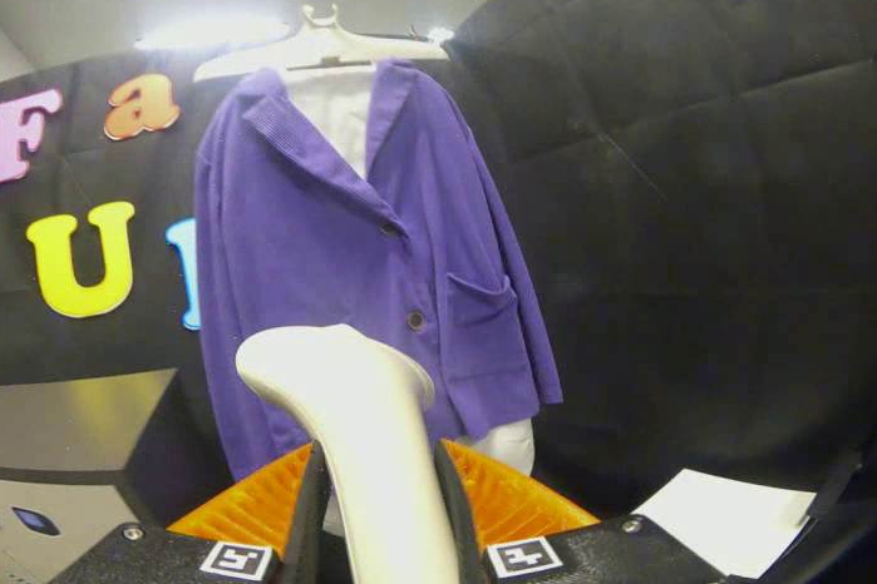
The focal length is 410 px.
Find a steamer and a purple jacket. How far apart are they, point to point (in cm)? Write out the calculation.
Steamer: at (366, 479), depth ≈ 11.2 cm
Purple jacket: at (341, 266), depth ≈ 46.0 cm
Offset in the image plane ≈ 8.7 cm
Depth offset = 46.0 - 11.2 = 34.8 cm
Total distance = √(offset in the image plane² + depth offset²) = √(8.7² + 34.8²) = 35.9 cm
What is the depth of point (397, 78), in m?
0.49
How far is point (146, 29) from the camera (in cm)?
202.9
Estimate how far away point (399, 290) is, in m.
0.46
